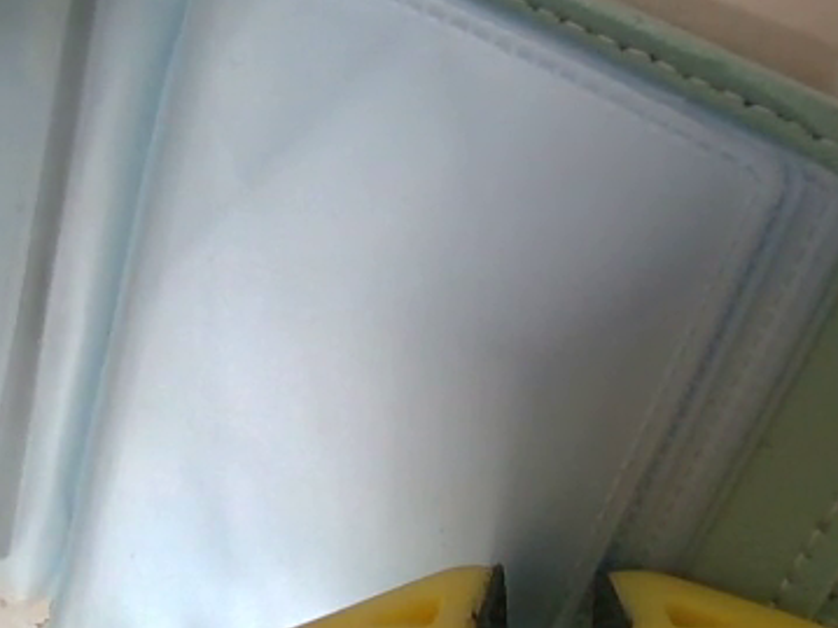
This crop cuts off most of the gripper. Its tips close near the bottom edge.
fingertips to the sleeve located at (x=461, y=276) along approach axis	1.1 cm
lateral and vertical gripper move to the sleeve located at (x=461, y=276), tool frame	0.9 cm left, then 3.3 cm up
